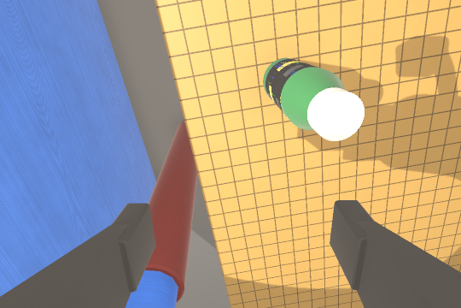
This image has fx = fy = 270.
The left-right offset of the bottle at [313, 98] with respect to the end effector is 0.045 m right.
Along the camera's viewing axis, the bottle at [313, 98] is 0.163 m out.
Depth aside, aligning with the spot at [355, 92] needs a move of 0.126 m right and 0.025 m up.
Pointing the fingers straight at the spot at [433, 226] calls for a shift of 0.277 m right and 0.165 m down.
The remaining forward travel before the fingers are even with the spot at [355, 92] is 0.208 m.
